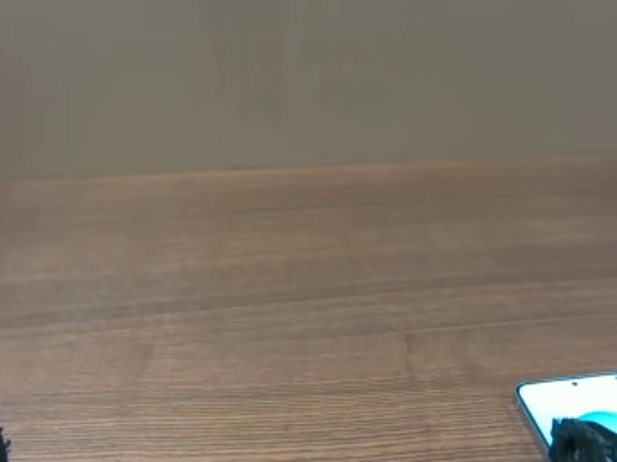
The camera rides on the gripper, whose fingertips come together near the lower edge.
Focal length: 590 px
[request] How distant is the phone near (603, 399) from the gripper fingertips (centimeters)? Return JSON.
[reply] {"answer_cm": 28.4}
